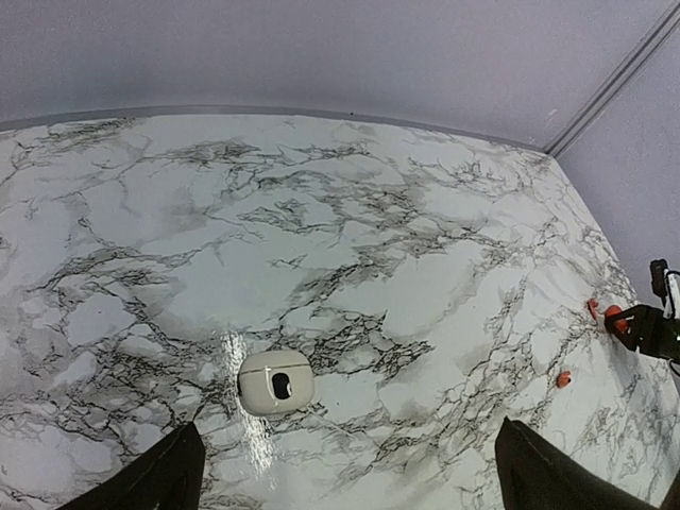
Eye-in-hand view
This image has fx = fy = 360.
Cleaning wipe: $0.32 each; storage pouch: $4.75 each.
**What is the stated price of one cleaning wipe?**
$0.32 each.

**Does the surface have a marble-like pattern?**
Yes, it does.

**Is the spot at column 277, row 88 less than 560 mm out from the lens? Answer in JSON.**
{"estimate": true}

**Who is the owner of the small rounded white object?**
The photo cannot show its owner.

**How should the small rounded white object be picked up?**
Grip it gently by its opposite sides, keeping it level and avoiding excessive squeezing.

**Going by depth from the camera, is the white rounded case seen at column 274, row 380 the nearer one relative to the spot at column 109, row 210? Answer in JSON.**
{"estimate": true}

